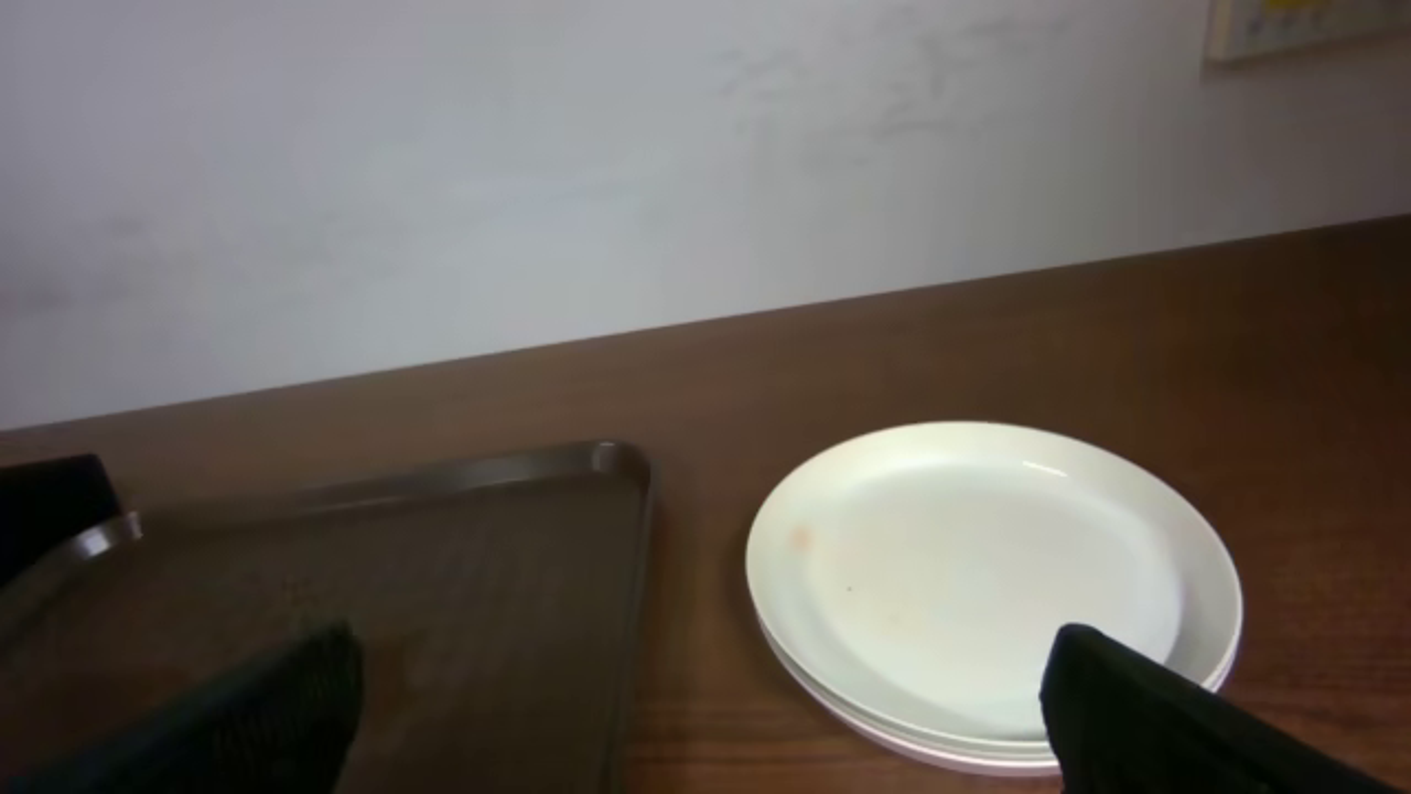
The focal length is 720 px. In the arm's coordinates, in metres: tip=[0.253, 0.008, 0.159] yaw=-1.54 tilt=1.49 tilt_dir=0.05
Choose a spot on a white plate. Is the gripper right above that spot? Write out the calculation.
White plate: at (957, 537)
Where the gripper would land: below the image
Error right in the image ≈ 0.090 m
Error up in the image ≈ 0.191 m
Image right, in the arm's axes = (cos(yaw), sin(yaw)) = (cos(-1.54), sin(-1.54)) = (0.031, -1.000)
Image up, in the arm's axes = (-sin(yaw), cos(yaw)) = (1.000, 0.031)
Move = error right × image right + error up × image up = 0.090 × (0.031, -1.000) + 0.191 × (1.000, 0.031) = (0.194, -0.084) m
Target = tip + move = (0.253, 0.008) + (0.194, -0.084) = (0.447, -0.076) m
Length of the move = √(0.194² + (-0.084)²) = 0.211 m
Lined up (within 0.02 m)? 0.211 ≥ 0.02, so no
